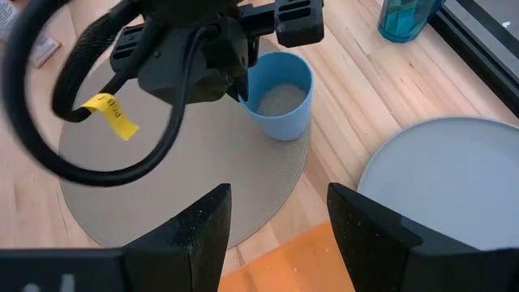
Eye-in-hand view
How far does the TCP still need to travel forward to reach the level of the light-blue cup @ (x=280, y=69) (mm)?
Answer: 260 mm
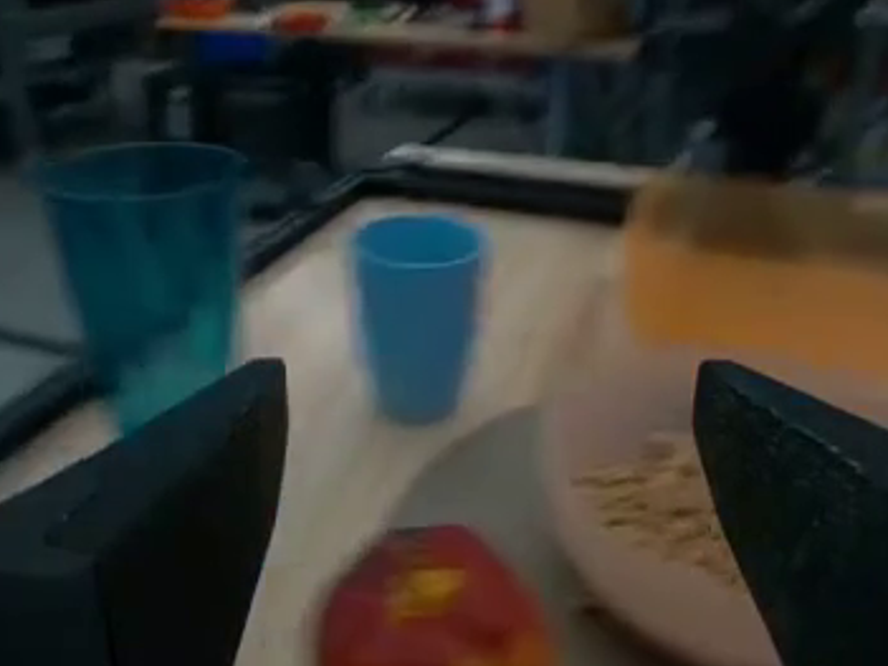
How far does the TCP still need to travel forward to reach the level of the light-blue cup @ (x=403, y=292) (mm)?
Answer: 290 mm
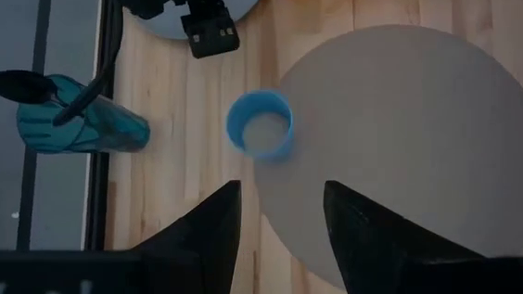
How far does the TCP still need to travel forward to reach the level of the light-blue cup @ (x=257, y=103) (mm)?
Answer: 317 mm
